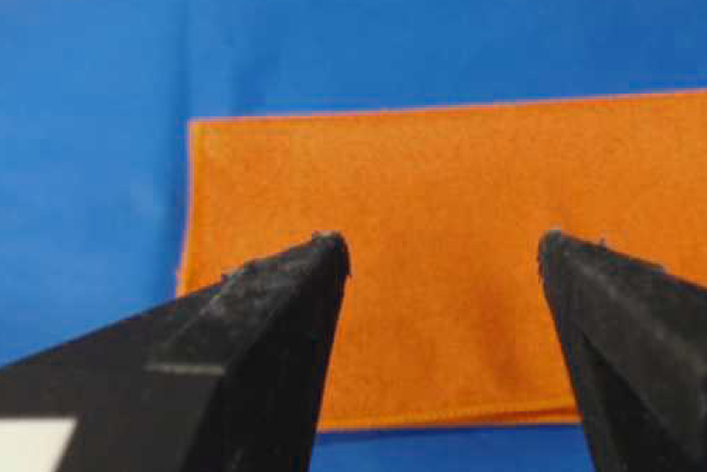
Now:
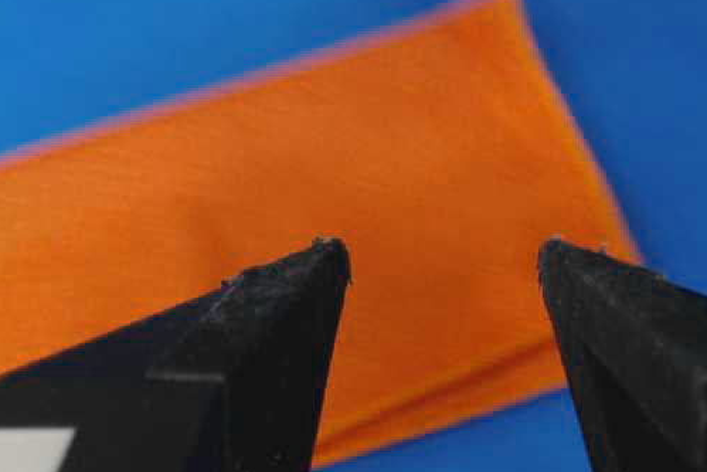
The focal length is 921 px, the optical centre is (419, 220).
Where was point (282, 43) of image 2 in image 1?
[650, 88]
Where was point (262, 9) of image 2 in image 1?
[637, 57]
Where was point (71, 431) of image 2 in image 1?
on the gripper
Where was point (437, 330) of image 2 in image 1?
out of view
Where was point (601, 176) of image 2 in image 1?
out of view
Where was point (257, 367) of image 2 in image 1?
on the gripper
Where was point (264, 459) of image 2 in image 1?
on the gripper
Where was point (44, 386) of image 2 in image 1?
on the gripper
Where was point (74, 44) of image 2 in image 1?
[478, 48]
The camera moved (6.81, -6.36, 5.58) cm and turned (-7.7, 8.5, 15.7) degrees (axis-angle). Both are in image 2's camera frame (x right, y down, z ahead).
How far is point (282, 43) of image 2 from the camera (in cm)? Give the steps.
Match in image 1: (650, 88)
Lens distortion: small
Without the rotation = (650, 88) rotated by (7.7, -8.5, -15.7) degrees = (454, -76)
Parallax in x = 454 - 282 = 172 px
Pixels from centre = 454 - 419 = 35 px
Depth = (focal length · move right - pixels from centre · move ahead) / parallax = (921 · 6.81 - 35 · 5.58) / 172 = (6272.01 - 195.3) / 172 = 6076.71 / 172 = 35.3 cm
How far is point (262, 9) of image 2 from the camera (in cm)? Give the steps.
Match in image 1: (637, 57)
Lens distortion: small
Without the rotation = (637, 57) rotated by (7.7, -8.5, -15.7) degrees = (434, -104)
Parallax in x = 434 - 262 = 172 px
Pixels from centre = 434 - 419 = 15 px
Depth = (focal length · move right - pixels from centre · move ahead) / parallax = (921 · 6.81 - 15 · 5.58) / 172 = (6272.01 - 83.7) / 172 = 6188.31 / 172 = 36.0 cm
